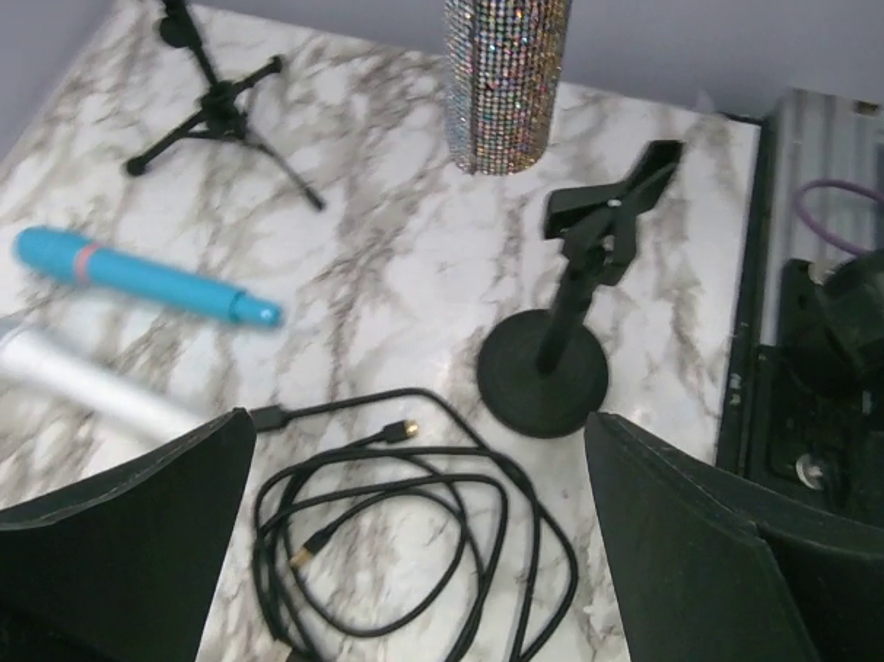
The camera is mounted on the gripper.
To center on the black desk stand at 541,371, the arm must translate right.
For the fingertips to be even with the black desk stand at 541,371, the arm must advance 203 mm.
